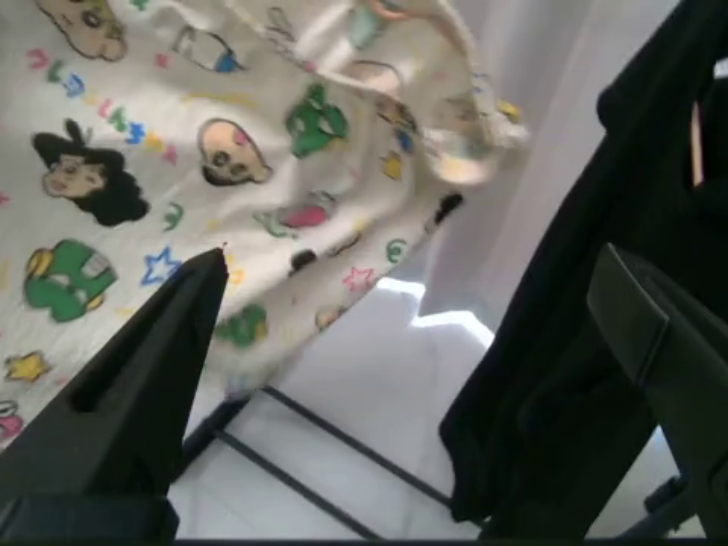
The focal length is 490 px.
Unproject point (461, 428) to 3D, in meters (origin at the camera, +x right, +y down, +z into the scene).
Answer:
(0.138, 0.219, 0.684)

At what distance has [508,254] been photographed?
1137mm

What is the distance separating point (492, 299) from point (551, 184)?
359 mm

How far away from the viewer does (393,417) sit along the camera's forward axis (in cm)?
110.5

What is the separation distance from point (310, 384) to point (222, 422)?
8.22 inches

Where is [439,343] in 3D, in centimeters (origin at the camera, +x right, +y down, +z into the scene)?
(18.9, 17.7, 122.8)

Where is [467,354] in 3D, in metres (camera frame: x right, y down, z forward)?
(0.260, 0.202, 1.218)

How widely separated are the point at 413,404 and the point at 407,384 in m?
0.050

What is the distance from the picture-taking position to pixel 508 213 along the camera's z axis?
107.9 cm

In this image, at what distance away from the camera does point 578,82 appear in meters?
0.854

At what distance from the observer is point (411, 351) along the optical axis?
47.72 inches

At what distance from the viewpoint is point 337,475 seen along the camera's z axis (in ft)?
3.338

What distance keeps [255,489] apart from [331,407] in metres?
0.234

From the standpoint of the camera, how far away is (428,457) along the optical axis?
105.2 centimetres

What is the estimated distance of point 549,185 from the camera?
984mm

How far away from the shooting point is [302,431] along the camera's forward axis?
1073mm
